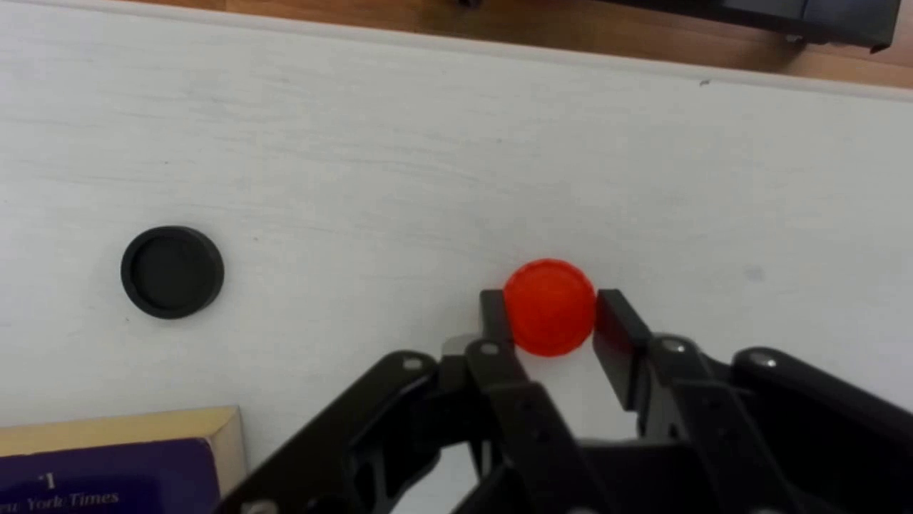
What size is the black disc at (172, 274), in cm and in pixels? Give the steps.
Physical size ≈ 3.2 cm
Edges: (172, 225), (172, 319)
Size in the image = 319 − 225 = 94 px
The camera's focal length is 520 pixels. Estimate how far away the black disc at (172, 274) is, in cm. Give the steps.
Distance from the camera = focal length × physical size / size in the image = 520 × 3.2 / 94 = 17.7 cm
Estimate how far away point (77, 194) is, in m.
0.180
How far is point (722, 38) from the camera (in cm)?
79.7
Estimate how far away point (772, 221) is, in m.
0.185
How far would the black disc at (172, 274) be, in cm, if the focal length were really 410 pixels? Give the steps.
Distance from the camera = focal length × physical size / size in the image = 410 × 3.2 / 94 = 14.0 cm
